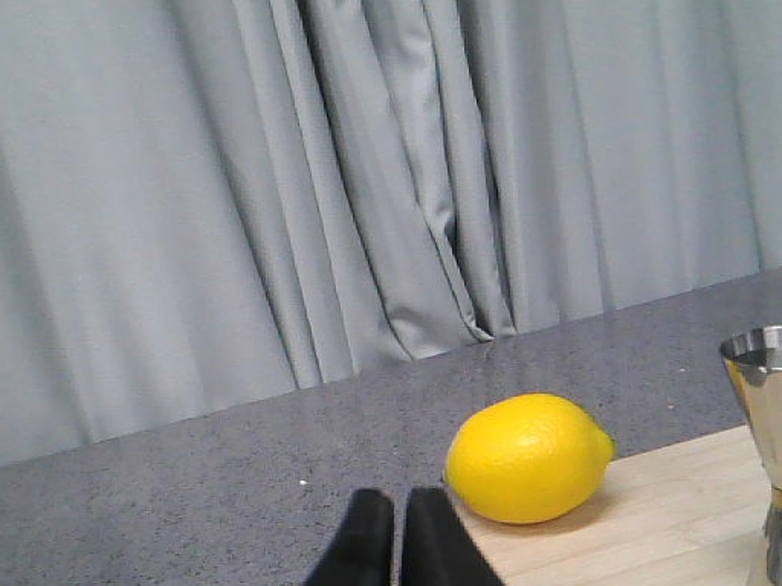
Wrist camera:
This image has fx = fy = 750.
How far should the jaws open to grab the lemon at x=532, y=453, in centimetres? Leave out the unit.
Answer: 7.6
